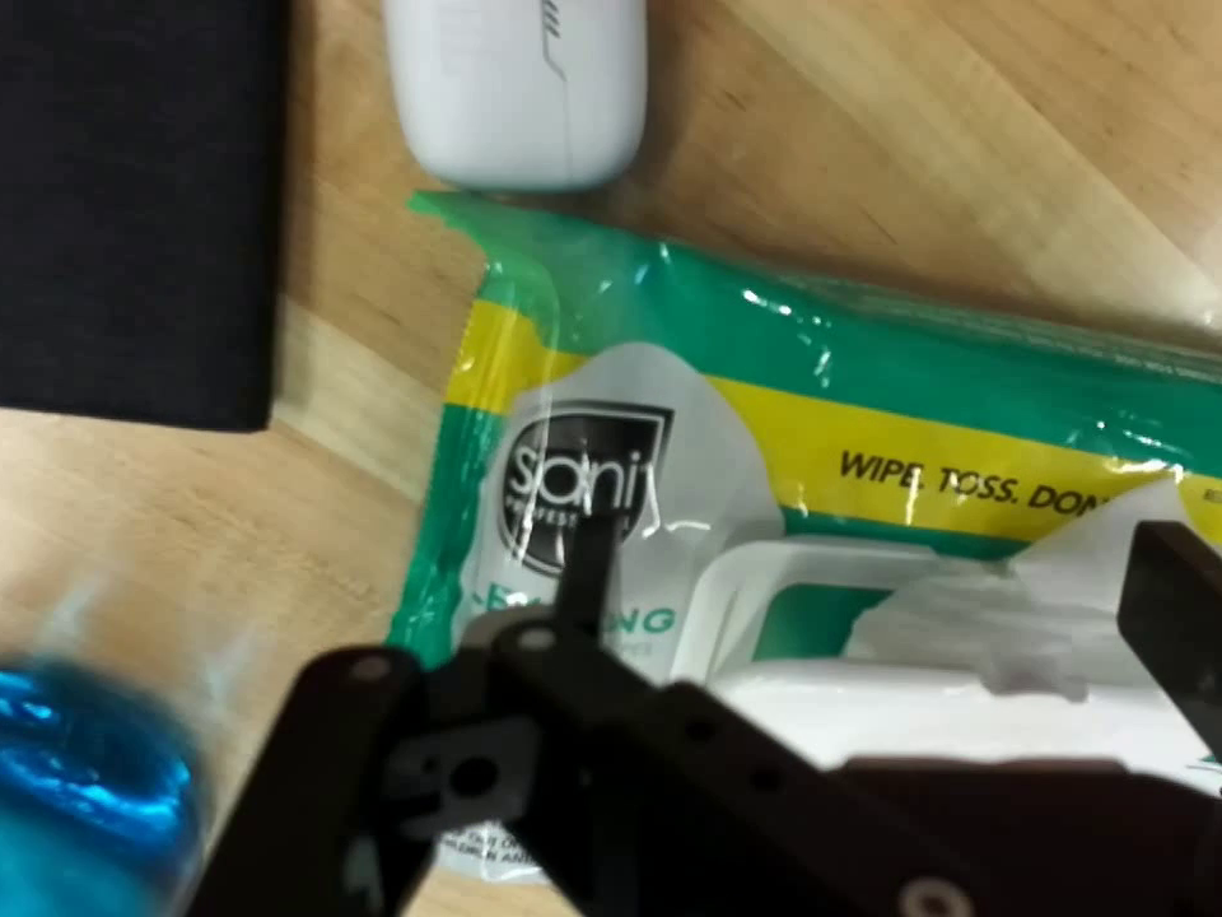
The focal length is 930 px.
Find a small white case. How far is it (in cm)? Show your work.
Position in the image: (521, 89)
Edge pixels: (395, 96), (647, 96)
Apparent span = 647 - 395 = 252 px
True span ~ 4.6 cm
Depth = focal length * true span / apparent span = 930 * 4.6 / 252 = 17.0 cm
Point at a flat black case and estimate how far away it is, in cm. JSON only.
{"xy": [96, 217], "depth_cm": 18.1}
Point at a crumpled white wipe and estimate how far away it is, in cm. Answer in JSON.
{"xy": [1011, 611], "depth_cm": 17.7}
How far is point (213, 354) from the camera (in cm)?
19.4
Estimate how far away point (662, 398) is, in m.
0.17
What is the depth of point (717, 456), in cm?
17.4
